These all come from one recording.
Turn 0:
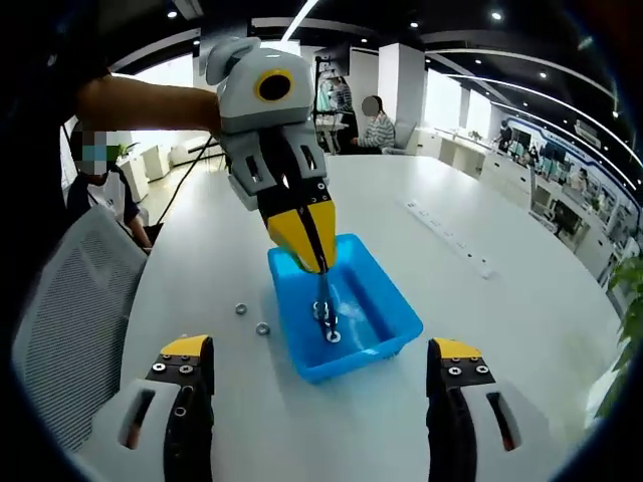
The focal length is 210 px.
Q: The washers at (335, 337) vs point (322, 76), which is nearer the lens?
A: The washers at (335, 337).
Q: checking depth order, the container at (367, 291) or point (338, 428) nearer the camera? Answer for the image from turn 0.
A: Point (338, 428).
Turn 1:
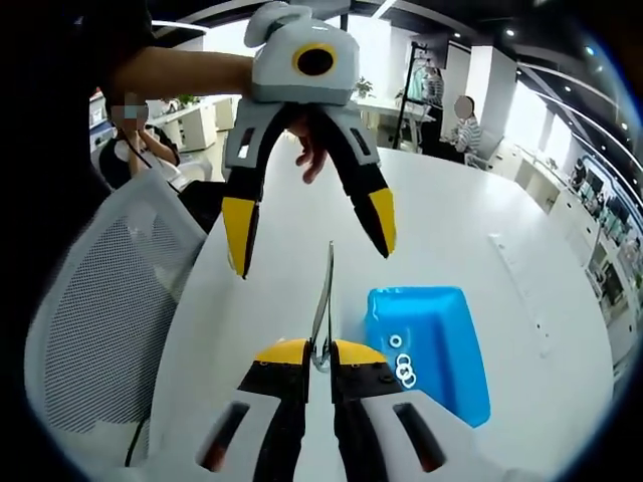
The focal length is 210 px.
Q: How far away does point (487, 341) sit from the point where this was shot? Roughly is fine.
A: Approximately 0.21 m.
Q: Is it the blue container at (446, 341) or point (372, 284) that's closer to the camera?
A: The blue container at (446, 341).
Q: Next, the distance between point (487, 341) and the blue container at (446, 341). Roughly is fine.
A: Approximately 0.08 m.
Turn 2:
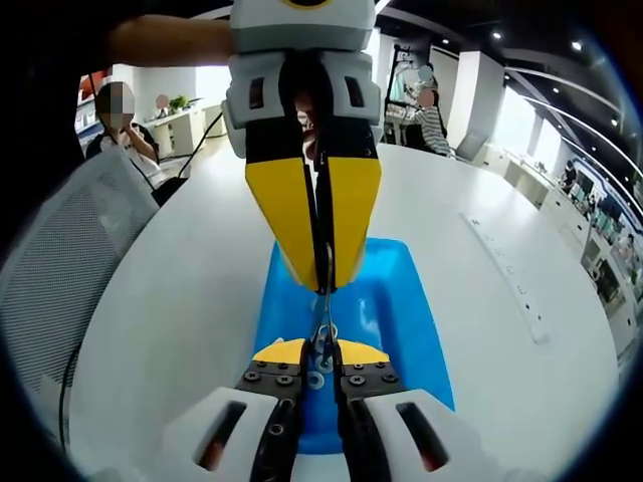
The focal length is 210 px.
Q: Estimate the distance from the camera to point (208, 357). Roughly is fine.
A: Approximately 0.14 m.
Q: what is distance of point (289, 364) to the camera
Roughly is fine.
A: Approximately 0.08 m.
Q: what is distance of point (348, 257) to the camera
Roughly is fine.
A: Approximately 0.07 m.
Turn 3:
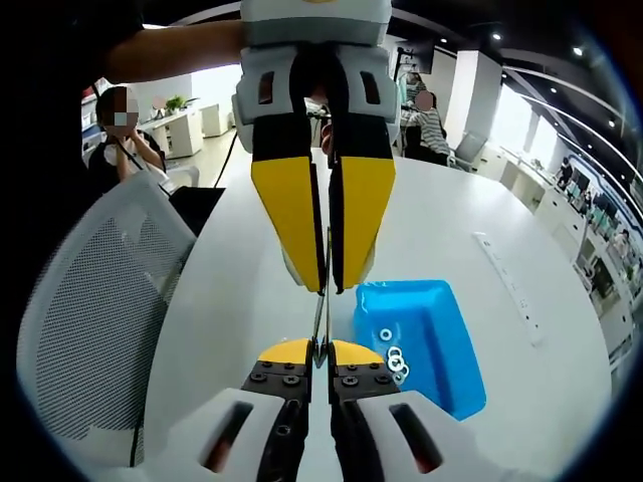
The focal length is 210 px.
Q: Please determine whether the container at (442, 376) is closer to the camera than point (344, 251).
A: Nope.
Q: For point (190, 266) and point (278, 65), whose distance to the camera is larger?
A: Point (190, 266).
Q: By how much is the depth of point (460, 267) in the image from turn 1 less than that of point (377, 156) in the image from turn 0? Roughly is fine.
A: 0.58 m.
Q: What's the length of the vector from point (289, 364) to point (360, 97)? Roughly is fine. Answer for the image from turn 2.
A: Approximately 0.13 m.
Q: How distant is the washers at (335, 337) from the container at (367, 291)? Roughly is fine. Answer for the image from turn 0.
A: Approximately 0.08 m.
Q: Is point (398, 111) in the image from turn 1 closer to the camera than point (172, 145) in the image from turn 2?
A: Yep.
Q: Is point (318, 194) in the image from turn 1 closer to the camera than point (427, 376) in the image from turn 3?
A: Nope.
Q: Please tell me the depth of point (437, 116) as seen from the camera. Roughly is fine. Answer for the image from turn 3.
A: Approximately 1.62 m.
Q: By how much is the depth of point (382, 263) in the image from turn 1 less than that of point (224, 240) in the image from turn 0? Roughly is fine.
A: 0.05 m.
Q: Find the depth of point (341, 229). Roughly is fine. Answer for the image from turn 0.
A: Approximately 0.40 m.
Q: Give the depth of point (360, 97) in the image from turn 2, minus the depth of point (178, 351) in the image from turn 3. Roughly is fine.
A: -0.10 m.
